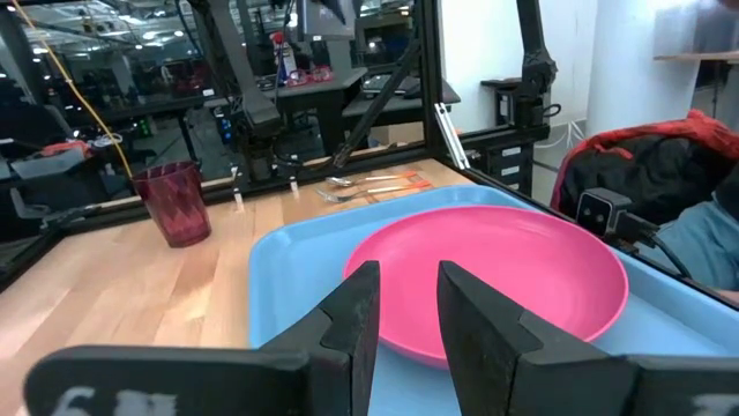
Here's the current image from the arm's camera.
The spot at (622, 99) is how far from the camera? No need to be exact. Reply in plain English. That's 131 in.
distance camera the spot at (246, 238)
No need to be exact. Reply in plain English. Estimated at 23 in.
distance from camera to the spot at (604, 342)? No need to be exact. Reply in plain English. 12 in or so.
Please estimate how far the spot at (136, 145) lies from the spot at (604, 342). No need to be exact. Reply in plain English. I get 155 in.
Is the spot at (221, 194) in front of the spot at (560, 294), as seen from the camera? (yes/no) no
